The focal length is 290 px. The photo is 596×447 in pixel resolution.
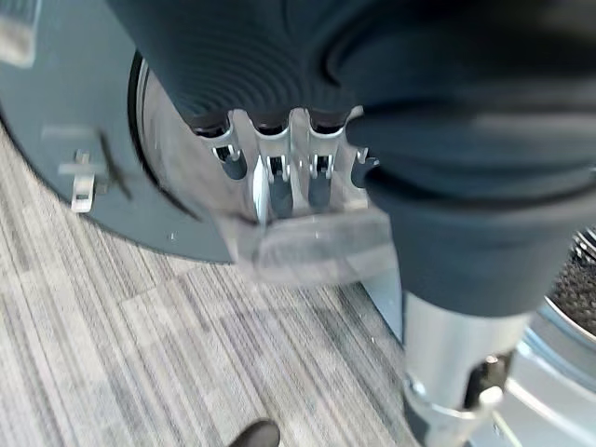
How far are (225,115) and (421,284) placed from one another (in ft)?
0.24

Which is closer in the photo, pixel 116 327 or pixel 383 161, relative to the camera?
pixel 383 161

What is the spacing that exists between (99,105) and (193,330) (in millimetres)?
452

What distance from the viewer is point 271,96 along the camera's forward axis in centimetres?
7.0

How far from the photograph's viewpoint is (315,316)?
0.64 m

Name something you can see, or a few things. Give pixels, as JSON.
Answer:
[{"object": "door glass", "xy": [177, 177]}]

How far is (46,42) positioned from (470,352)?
10.29 inches

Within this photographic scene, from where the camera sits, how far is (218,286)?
0.60m

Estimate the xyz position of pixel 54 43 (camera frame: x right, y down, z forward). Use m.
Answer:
(-0.149, -0.117, 0.170)

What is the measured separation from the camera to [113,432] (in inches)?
18.52

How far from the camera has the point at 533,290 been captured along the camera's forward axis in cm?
5.9

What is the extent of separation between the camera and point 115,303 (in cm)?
53.5

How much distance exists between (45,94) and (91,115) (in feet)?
0.10

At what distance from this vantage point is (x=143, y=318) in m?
0.54

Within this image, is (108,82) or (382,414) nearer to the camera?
(108,82)

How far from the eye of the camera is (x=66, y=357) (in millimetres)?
487

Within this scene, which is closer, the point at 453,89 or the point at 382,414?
the point at 453,89

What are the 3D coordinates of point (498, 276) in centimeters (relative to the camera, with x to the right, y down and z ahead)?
(3.8, 0.7, 5.7)
